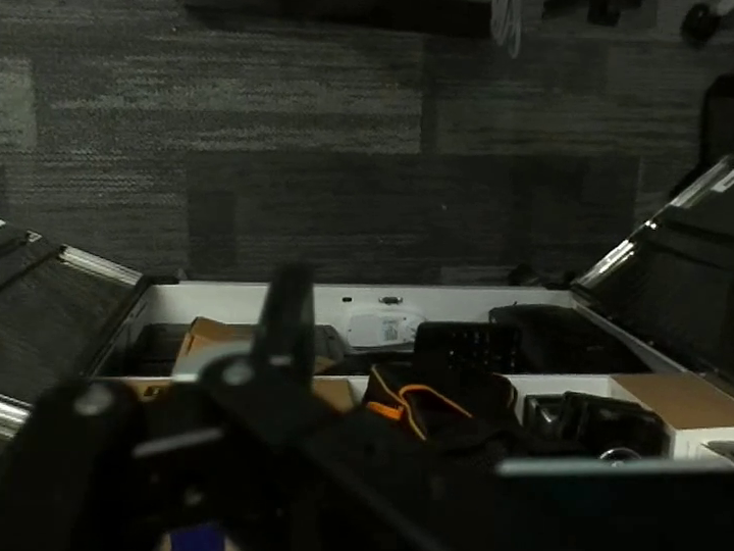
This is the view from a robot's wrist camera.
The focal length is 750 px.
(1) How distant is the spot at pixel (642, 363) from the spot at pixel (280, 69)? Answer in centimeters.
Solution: I get 95.7 centimeters.
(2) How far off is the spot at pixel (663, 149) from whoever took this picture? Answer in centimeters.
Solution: The camera is 175.8 centimeters from the spot at pixel (663, 149).
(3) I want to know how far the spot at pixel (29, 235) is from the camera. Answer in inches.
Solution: Somewhere near 55.9 inches.
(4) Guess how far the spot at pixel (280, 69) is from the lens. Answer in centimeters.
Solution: Looks like 162.2 centimeters.
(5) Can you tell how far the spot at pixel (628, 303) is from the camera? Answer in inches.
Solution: The depth is 56.6 inches.
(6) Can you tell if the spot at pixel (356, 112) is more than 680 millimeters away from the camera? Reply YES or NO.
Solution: YES
